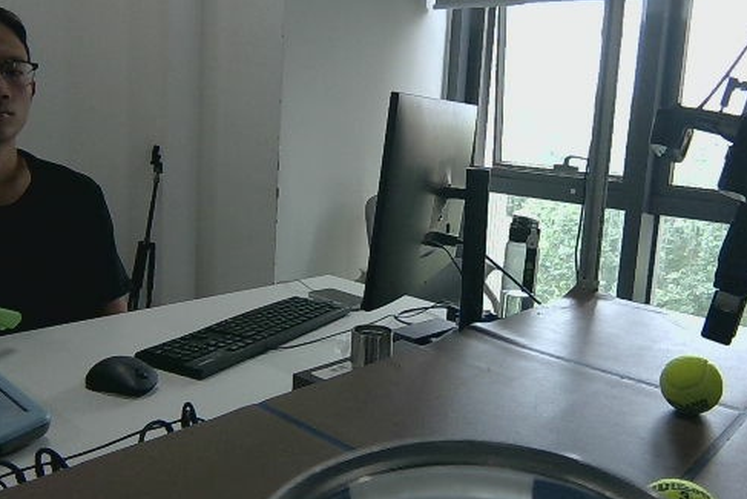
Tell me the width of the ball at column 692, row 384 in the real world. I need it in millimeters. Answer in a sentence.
I'd say 65 millimeters.

